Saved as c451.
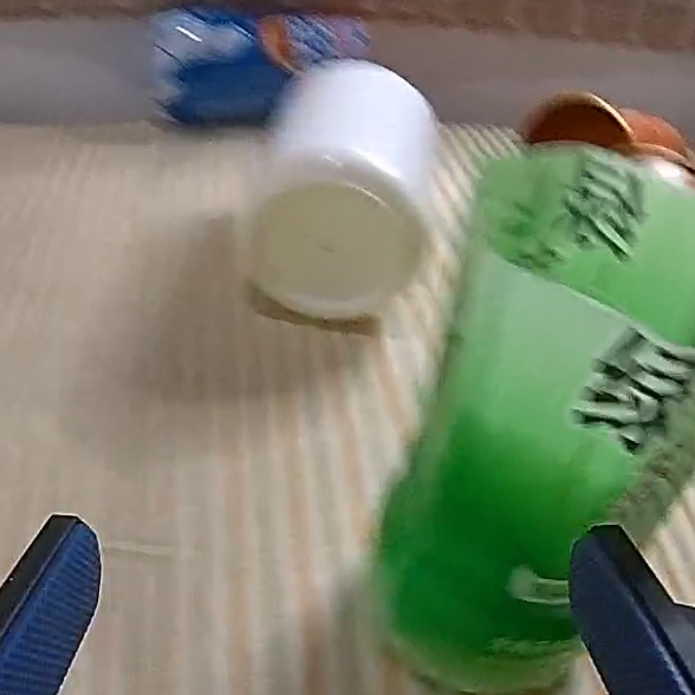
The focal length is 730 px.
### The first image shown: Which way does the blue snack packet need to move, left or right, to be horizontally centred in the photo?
right

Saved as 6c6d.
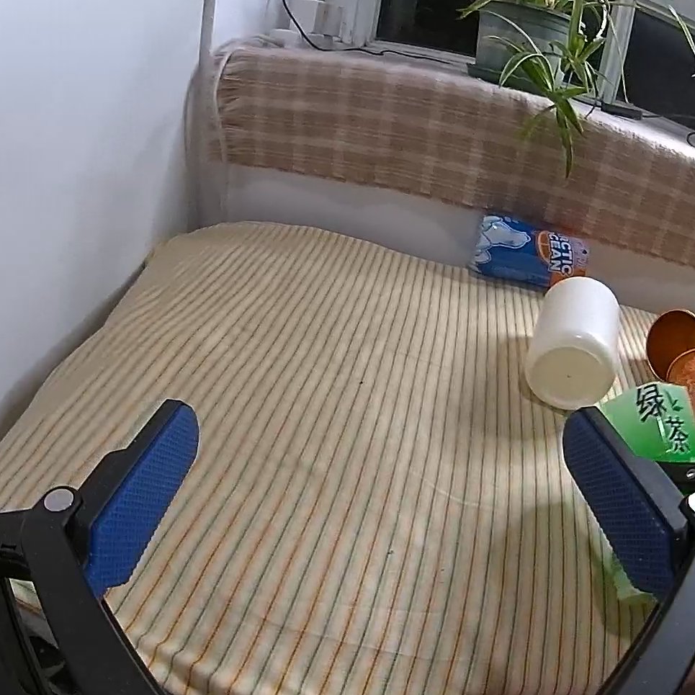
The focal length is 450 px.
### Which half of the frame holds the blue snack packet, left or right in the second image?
right

